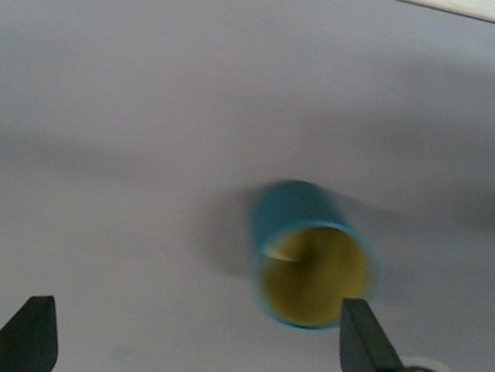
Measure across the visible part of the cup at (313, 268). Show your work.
True size ≈ 11.8 cm
Edges: (299, 181), (323, 329)
Size in pixels = sqrt((323 - 299)^2 + (329 - 181)^2) = 150 px
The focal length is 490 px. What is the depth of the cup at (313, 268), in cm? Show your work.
Distance = focal length * true size / size in pixels = 490 * 11.8 / 150 = 38.5 cm
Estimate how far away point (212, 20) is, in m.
0.380
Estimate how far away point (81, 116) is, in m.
0.396
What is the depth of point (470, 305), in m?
0.440
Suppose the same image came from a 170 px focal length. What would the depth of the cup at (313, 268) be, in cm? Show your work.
Distance = focal length * true size / size in pixels = 170 * 11.8 / 150 = 13.4 cm
